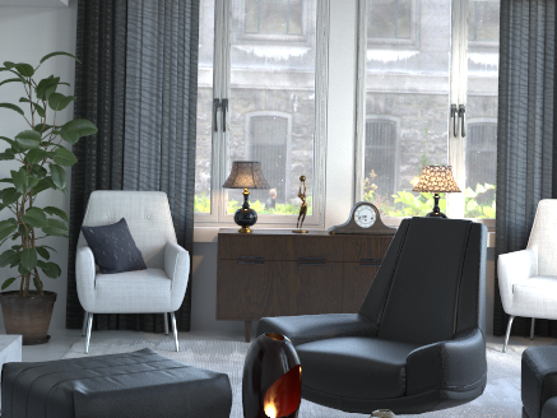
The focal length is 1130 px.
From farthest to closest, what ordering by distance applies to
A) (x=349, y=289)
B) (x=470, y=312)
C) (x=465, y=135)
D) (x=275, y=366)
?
1. (x=465, y=135)
2. (x=349, y=289)
3. (x=470, y=312)
4. (x=275, y=366)

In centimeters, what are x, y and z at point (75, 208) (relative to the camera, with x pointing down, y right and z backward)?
(-1, -118, -661)

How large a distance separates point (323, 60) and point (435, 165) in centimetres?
92

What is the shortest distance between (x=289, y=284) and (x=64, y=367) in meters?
2.73

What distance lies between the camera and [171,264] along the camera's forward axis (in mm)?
6048

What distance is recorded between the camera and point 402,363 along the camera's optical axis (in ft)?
12.8

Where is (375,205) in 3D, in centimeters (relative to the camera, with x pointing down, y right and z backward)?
(-2, 58, -678)

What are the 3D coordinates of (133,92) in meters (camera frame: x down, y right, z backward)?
(-0.68, -0.85, -6.57)

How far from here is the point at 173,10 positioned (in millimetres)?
6561

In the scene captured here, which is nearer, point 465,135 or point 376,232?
point 376,232

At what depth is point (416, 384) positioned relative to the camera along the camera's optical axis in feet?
12.7

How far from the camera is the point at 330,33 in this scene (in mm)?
6692

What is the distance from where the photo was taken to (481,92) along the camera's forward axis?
6.75m

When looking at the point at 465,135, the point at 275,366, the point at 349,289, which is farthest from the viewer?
the point at 465,135

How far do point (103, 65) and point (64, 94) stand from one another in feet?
1.04

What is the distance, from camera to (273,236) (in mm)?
6260

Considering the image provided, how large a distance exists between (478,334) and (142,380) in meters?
1.32

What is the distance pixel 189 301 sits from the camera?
663 cm

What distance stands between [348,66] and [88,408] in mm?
3784

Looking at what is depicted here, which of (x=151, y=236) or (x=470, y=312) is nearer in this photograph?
(x=470, y=312)

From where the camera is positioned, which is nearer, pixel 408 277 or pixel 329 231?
pixel 408 277

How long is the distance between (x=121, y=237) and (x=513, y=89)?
2431mm

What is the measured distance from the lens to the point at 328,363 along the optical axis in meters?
4.06
